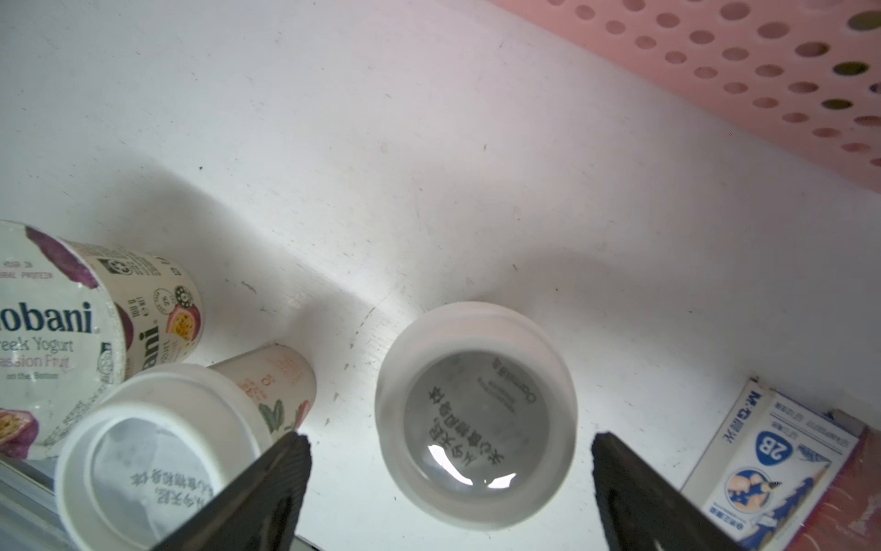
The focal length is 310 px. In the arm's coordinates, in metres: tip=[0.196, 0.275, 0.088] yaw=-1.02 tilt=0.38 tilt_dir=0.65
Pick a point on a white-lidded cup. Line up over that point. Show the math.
White-lidded cup: at (491, 354)
Spot straight below the gripper: (442, 427)
Offset right in the picture ≈ 0.016 m
Offset up in the picture ≈ 0.024 m
Picture right, in the arm's axes = (cos(yaw), sin(yaw)) = (cos(-1.02), sin(-1.02)) = (0.523, -0.852)
Picture up, in the arm's axes = (-sin(yaw), cos(yaw)) = (0.852, 0.523)
Move = offset right × picture right + offset up × picture up = 0.016 × (0.523, -0.852) + 0.024 × (0.852, 0.523) = (0.029, -0.001) m
Target = tip + move = (0.196, 0.275) + (0.029, -0.001) = (0.225, 0.274) m
Distance to move = √(0.029² + (-0.001)²) = 0.029 m
Already lined up (within 0.02 m)? 0.029 ≥ 0.02, so no
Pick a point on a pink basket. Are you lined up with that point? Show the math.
Pink basket: at (778, 64)
Spot straight below the gripper: (442, 427)
Offset right in the picture ≈ 0.125 m
Offset up in the picture ≈ 0.123 m
Picture right, in the arm's axes = (cos(yaw), sin(yaw)) = (cos(-1.02), sin(-1.02)) = (0.523, -0.852)
Picture up, in the arm's axes = (-sin(yaw), cos(yaw)) = (0.852, 0.523)
Move = offset right × picture right + offset up × picture up = 0.125 × (0.523, -0.852) + 0.123 × (0.852, 0.523) = (0.170, -0.042) m
Target = tip + move = (0.196, 0.275) + (0.170, -0.042) = (0.366, 0.233) m
Distance to move = √(0.170² + (-0.042)²) = 0.175 m
Lined up (within 0.02 m)? 0.175 ≥ 0.02, so no
